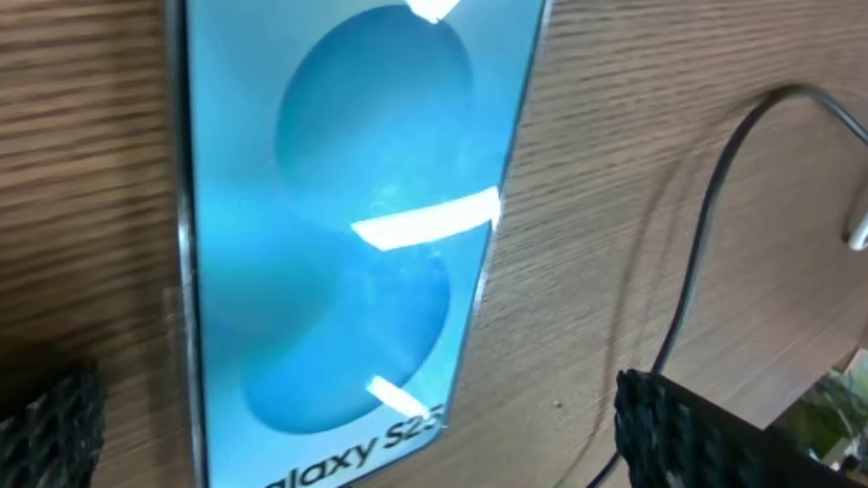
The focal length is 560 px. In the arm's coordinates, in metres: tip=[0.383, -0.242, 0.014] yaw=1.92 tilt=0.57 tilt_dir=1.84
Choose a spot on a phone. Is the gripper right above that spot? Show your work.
Phone: pixel (358, 0)
Going straight down, the gripper lands at: (309, 329)
Offset right in the picture ~ 0.010 m
Offset up in the picture ~ 0.061 m
Picture right, in the arm's axes = (cos(yaw), sin(yaw)) = (cos(1.92), sin(1.92)) = (-0.342, 0.940)
Picture up, in the arm's axes = (-sin(yaw), cos(yaw)) = (-0.940, -0.342)
Move = offset right * picture right + offset up * picture up = 0.010 * (-0.342, 0.940) + 0.061 * (-0.940, -0.342) = (-0.061, -0.011) m
New position = tip + move = (0.383, -0.242) + (-0.061, -0.011) = (0.322, -0.253) m
Distance to move = sqrt((-0.061)**2 + (-0.011)**2) = 0.062 m
Lined up (within 0.02 m)? 0.062 >= 0.02, so no
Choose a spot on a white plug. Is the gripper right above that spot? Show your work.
White plug: pixel (863, 230)
Going straight down, the gripper lands at: (309, 329)
Offset right in the picture ~ 0.392 m
Offset up in the picture ~ -0.109 m (measured in the arm's xy plane; from this camera angle, the point appears above the landing spot)
Picture right, in the arm's axes = (cos(yaw), sin(yaw)) = (cos(1.92), sin(1.92)) = (-0.342, 0.940)
Picture up, in the arm's axes = (-sin(yaw), cos(yaw)) = (-0.940, -0.342)
Move = offset right * picture right + offset up * picture up = 0.392 * (-0.342, 0.940) + (-0.109) * (-0.940, -0.342) = (-0.032, 0.406) m
New position = tip + move = (0.383, -0.242) + (-0.032, 0.406) = (0.351, 0.164) m
Distance to move = sqrt((-0.032)**2 + 0.406**2) = 0.407 m
Lined up (within 0.02 m)? 0.407 >= 0.02, so no
